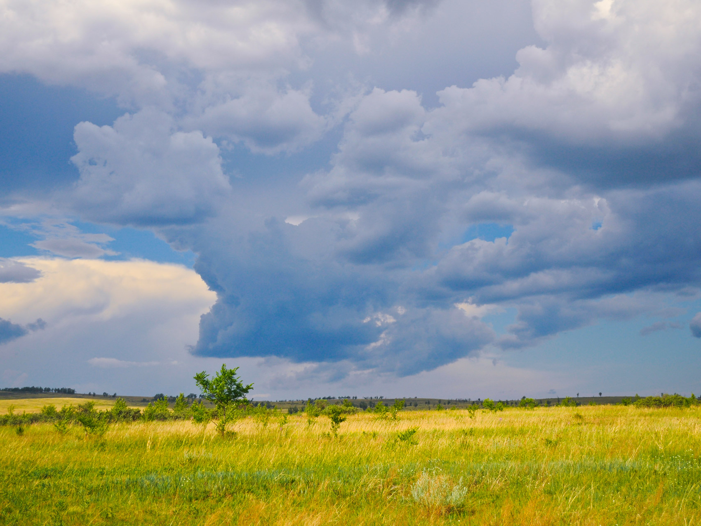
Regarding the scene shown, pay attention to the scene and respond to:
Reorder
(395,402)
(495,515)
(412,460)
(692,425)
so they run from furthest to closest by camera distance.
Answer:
(395,402) > (692,425) > (412,460) > (495,515)

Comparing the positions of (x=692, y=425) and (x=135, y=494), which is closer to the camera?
(x=135, y=494)

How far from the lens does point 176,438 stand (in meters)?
14.9

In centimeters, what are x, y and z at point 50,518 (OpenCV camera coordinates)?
(-429, 367, 630)

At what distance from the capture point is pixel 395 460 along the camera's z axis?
10.9 m

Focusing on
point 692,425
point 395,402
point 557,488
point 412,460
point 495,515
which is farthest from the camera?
point 395,402

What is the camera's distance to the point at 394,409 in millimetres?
29776

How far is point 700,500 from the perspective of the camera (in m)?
6.48

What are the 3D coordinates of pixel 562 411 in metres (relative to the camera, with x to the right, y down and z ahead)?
(17.75, 12.45, 35.27)

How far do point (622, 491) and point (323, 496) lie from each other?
5.01 metres

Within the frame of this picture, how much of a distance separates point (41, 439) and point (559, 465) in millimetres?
16741

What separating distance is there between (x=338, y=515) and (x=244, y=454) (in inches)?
258

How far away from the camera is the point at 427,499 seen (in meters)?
6.79

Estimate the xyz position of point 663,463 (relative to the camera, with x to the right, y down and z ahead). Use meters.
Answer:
(6.87, 4.41, 9.17)

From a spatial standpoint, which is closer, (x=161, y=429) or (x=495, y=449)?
(x=495, y=449)

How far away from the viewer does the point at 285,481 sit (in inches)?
318

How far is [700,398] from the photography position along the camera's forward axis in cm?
7560

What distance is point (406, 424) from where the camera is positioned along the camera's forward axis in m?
23.5

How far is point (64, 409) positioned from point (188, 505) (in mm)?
33279

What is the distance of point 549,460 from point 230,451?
860 cm

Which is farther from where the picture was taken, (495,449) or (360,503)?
(495,449)

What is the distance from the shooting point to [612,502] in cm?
649

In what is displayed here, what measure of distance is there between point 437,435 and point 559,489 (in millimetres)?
10877
